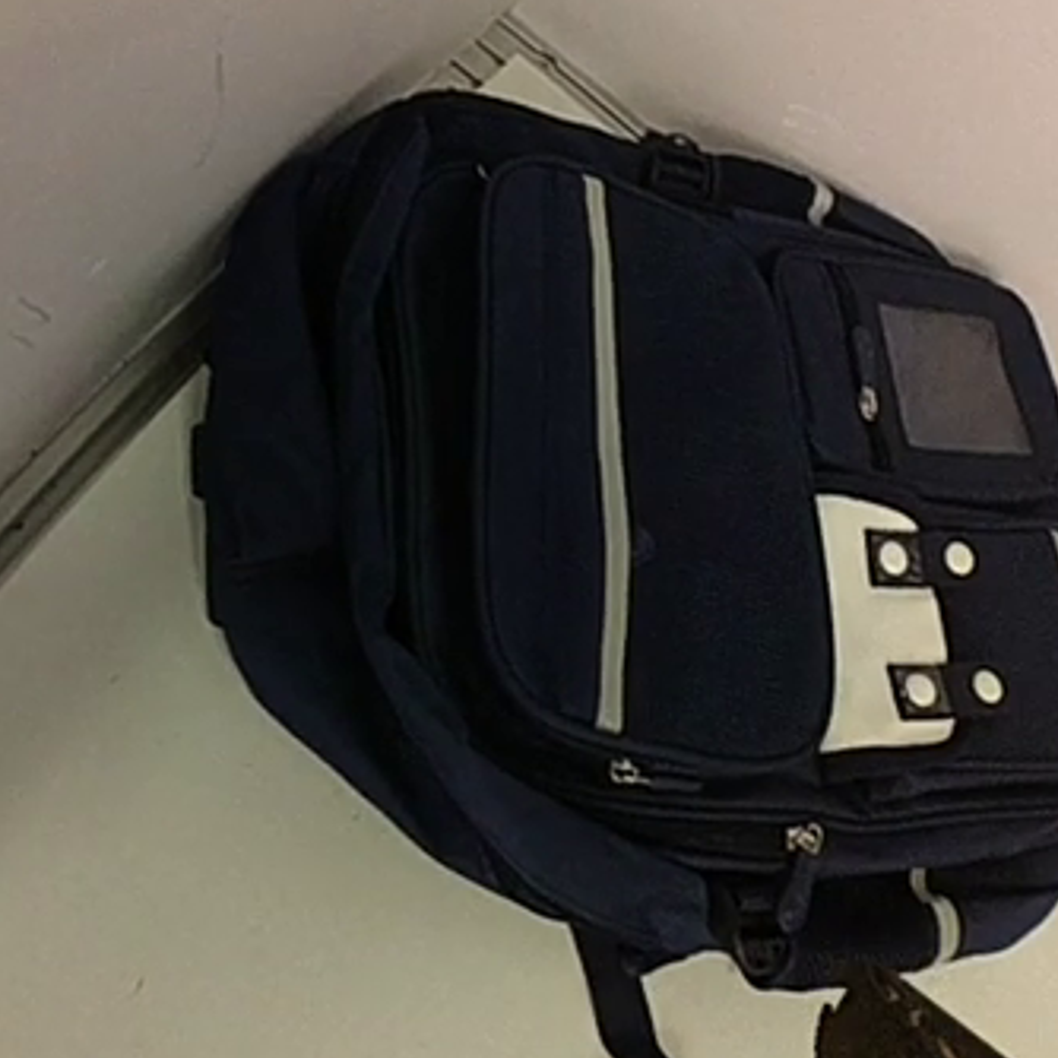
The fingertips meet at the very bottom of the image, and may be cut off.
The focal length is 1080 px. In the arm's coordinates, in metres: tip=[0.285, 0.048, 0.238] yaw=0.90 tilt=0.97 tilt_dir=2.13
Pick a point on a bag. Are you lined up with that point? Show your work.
Bag: pixel (650, 527)
Where the gripper would land, going straight down: (34, 978)
Offset right in the picture ≈ 0.188 m
Offset up in the picture ≈ 0.154 m
Picture right, in the arm's axes = (cos(yaw), sin(yaw)) = (cos(0.90), sin(0.90)) = (0.622, 0.783)
Picture up, in the arm's axes = (-sin(yaw), cos(yaw)) = (-0.783, 0.622)
Move = offset right × picture right + offset up × picture up = 0.188 × (0.622, 0.783) + 0.154 × (-0.783, 0.622) = (-0.004, 0.243) m
Target = tip + move = (0.285, 0.048) + (-0.004, 0.243) = (0.281, 0.291) m
Length of the move = √((-0.004)² + 0.243²) = 0.243 m
Lined up (within 0.02 m)? 0.243 ≥ 0.02, so no
